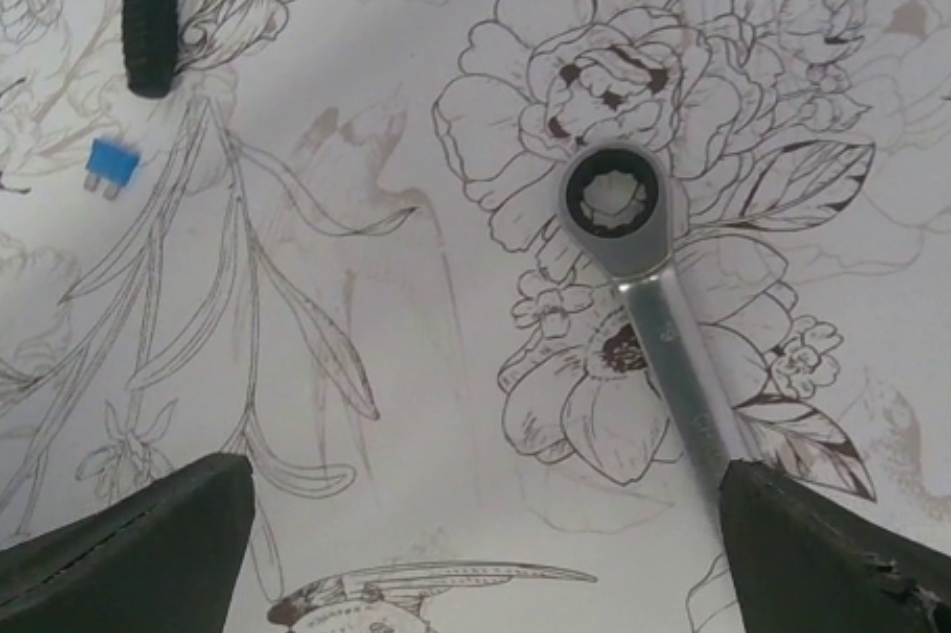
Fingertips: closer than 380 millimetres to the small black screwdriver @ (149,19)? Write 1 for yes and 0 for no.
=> 1
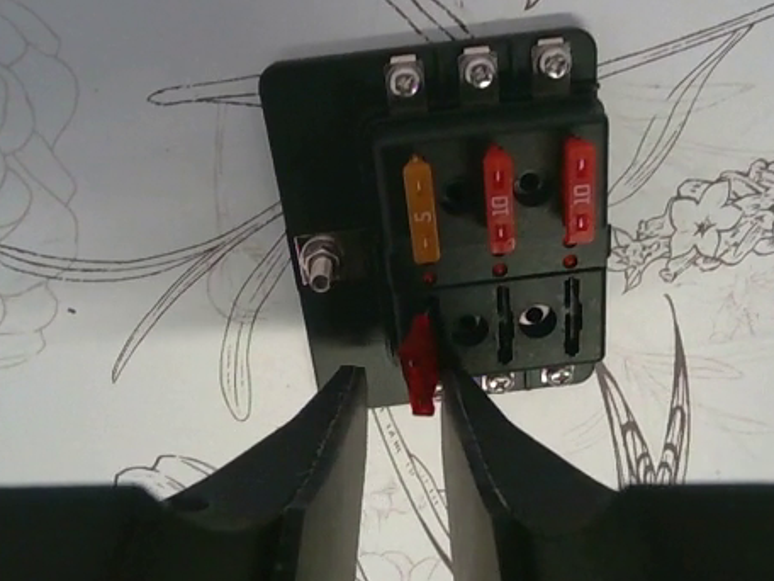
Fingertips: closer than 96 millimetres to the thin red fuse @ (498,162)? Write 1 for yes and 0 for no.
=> 1
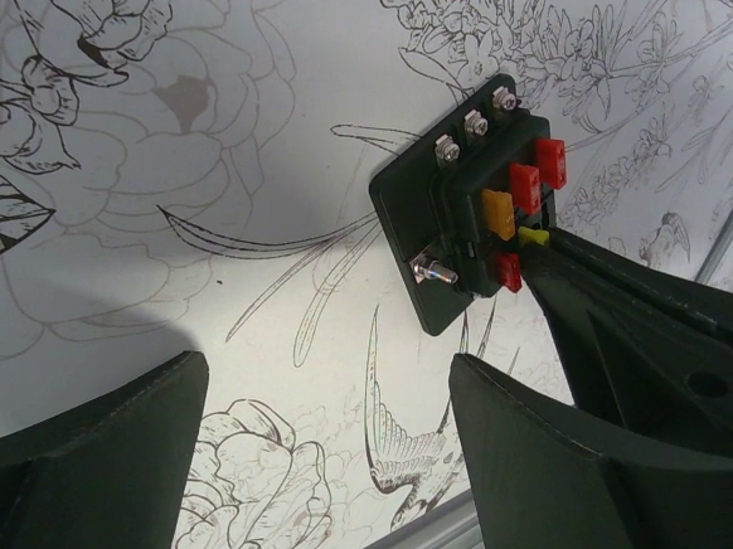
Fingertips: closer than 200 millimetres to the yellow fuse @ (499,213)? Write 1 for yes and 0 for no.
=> 1
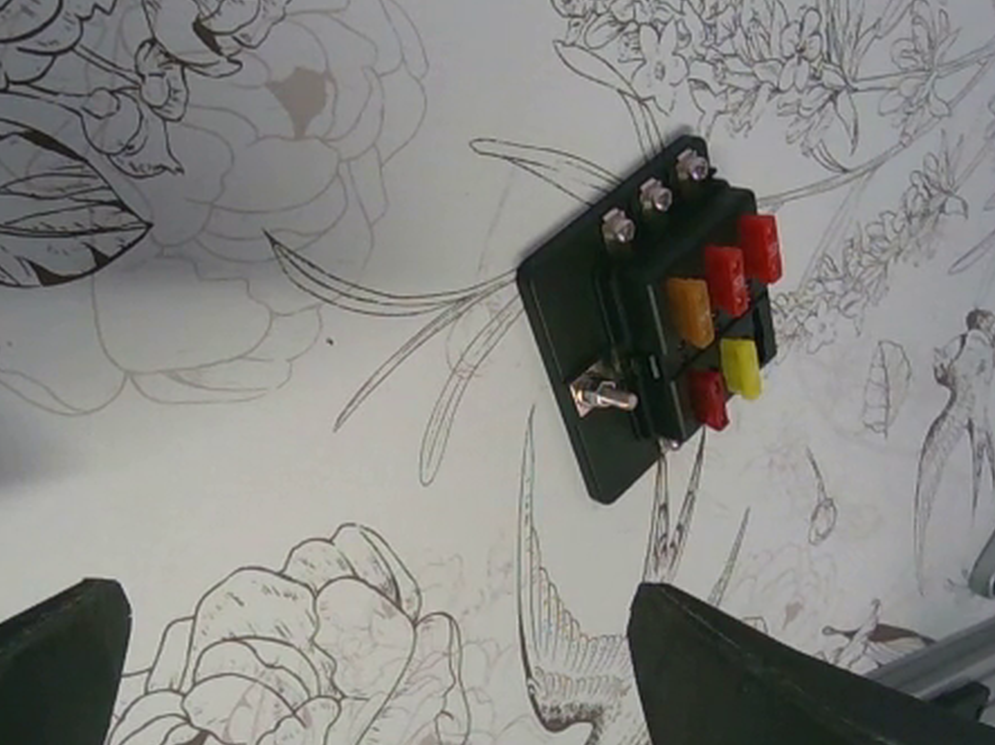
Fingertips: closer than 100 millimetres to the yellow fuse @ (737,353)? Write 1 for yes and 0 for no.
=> 0
